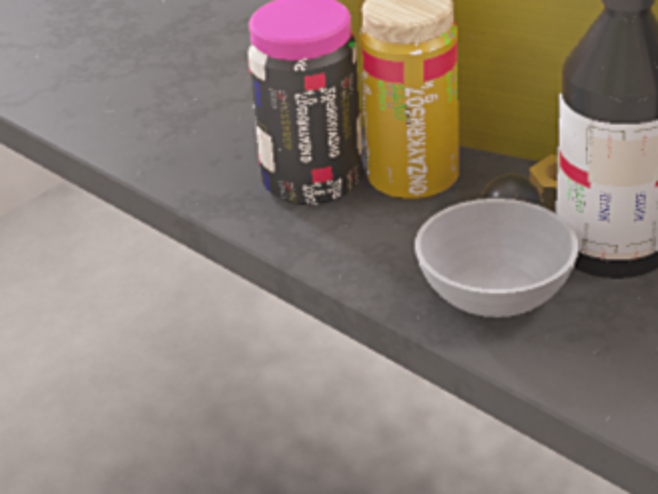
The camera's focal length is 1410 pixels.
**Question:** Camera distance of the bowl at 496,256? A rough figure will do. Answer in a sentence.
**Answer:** The bowl at 496,256 sits about 35 inches away.

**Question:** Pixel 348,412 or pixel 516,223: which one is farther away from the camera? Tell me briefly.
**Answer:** Looks like pixel 348,412.

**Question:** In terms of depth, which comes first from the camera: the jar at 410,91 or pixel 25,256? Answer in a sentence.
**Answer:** The jar at 410,91 sits closer.

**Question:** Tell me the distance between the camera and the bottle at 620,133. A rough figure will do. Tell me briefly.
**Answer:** 32 inches from the camera.

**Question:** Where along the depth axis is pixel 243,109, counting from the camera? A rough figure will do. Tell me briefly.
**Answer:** Roughly 43 inches.

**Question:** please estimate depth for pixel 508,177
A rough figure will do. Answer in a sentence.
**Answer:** Its depth is about 36 inches.

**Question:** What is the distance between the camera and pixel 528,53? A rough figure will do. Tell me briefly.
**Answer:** Around 37 inches.

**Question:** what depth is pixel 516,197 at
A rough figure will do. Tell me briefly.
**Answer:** About 36 inches.

